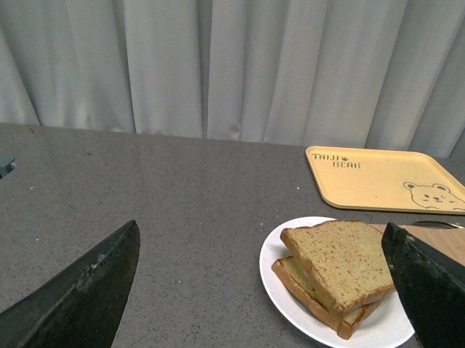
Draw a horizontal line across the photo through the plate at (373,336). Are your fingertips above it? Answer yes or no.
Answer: Yes.
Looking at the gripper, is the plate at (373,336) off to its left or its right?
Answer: To center on the plate at (373,336), the arm must translate right.
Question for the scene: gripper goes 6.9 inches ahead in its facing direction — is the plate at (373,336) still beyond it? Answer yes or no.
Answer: no
